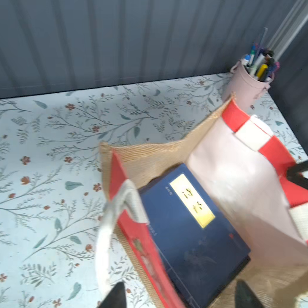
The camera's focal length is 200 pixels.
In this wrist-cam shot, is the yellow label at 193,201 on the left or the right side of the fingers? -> Right
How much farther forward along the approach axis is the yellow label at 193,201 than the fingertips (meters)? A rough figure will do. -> 0.22 meters
